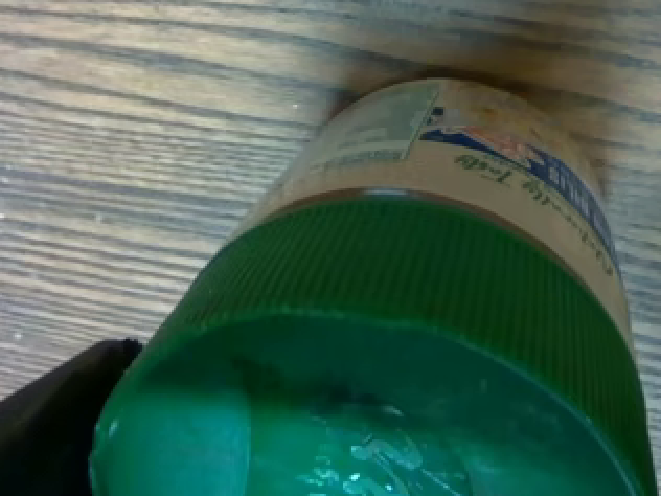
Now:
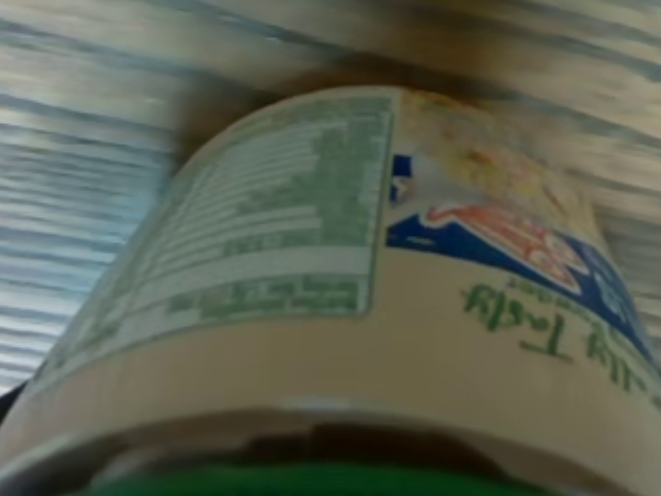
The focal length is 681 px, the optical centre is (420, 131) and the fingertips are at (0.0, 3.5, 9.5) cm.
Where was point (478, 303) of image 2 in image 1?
[463, 160]
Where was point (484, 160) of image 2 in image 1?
[492, 111]
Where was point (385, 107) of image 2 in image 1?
[436, 87]
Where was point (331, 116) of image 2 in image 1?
[403, 93]
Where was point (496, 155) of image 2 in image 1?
[502, 110]
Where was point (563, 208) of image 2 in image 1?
[541, 137]
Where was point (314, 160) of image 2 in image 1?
[390, 111]
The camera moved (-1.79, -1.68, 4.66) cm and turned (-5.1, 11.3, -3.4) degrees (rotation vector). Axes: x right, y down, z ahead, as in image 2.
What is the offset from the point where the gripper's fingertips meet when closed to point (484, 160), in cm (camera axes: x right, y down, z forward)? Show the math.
Same point in image 1: (492, 111)
Lens distortion: small
With the camera's turn undone = (492, 111) rotated by (5.1, -11.3, 3.4) degrees = (360, 50)
Disparity in x = 360 − 484 = -124 px
Pixels from centre = 360 − 420 = -60 px
Depth = (focal length × move right − pixels from centre × move ahead) ÷ disparity = (681 × (-1.79) − (-60) × 4.66) ÷ (-124) = (-1218.99 − (-279.6)) ÷ (-124) = -939.39 ÷ (-124) = 7.6 cm
Right of the camera = (x − centre x) × depth ÷ focal length = (484 − 420) × 7.6 ÷ 681 = 0.7 cm
Down from the camera = (y − centre y) × depth ÷ focal length = (160 − 131) × 7.6 ÷ 681 = 0.3 cm
Offset = (right, down, depth) − fingertips = (0.7, 0.3, 7.6) − (0.0, 3.5, 9.5) = (0.7, -3.2, -1.9) cm
If I closed now, would that point be between the fingertips? no
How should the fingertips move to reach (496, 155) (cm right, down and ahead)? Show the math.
Same point in image 1: (502, 110)
Lens distortion: small
With the camera's turn undone = (502, 110) rotated by (5.1, -11.3, 3.4) degrees = (370, 50)
Disparity in x = 370 − 496 = -126 px
Pixels from centre = 370 − 420 = -50 px
Depth = (focal length × move right − pixels from centre × move ahead) ÷ disparity = (681 × (-1.79) − (-50) × 4.66) ÷ (-126) = (-1218.99 − (-233)) ÷ (-126) = -985.99 ÷ (-126) = 7.8 cm
Right of the camera = (x − centre x) × depth ÷ focal length = (496 − 420) × 7.8 ÷ 681 = 0.9 cm
Down from the camera = (y − centre y) × depth ÷ focal length = (155 − 131) × 7.8 ÷ 681 = 0.3 cm
Offset = (right, down, depth) − fingertips = (0.9, 0.3, 7.8) − (0.0, 3.5, 9.5) = (0.9, -3.2, -1.7) cm
If I closed now, would that point be between the fingertips? no
